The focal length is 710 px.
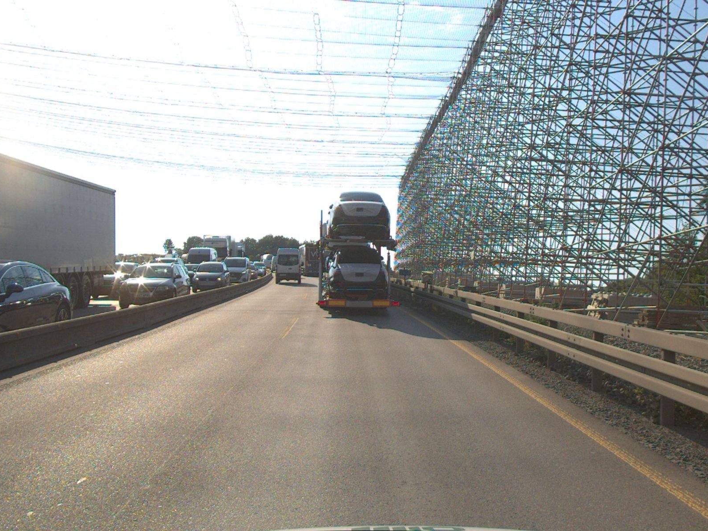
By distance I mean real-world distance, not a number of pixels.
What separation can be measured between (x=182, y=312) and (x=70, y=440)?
15.5 meters

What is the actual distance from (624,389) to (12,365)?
8.28 m

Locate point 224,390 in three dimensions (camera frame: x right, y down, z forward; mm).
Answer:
(-1591, 1460, 8821)

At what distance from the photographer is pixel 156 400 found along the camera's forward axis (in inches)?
319

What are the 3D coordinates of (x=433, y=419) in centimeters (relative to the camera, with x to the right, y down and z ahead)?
(80, 148, 719)

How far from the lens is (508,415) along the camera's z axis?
737 cm

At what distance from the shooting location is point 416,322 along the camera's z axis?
19.4 m

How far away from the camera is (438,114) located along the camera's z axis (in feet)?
234

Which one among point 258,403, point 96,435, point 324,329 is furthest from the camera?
point 324,329

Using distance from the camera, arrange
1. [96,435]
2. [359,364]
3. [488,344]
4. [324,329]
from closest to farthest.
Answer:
[96,435], [359,364], [488,344], [324,329]

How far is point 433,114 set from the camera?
7125 cm

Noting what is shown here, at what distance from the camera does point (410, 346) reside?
1375cm

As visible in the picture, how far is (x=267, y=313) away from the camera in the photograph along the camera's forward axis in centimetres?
2208

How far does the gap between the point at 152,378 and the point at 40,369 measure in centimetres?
194

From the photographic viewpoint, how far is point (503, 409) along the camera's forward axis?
7.73 meters

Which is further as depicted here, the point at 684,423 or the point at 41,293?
the point at 41,293

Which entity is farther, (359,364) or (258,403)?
(359,364)

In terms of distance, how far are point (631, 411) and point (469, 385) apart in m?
2.20

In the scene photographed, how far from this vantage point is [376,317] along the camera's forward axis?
69.2 feet

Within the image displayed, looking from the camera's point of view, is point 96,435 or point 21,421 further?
point 21,421

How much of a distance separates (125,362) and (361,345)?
4537 millimetres

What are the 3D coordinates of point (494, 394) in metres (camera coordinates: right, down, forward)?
(1.71, 1.49, 8.68)

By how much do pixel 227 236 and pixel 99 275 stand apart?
144 feet
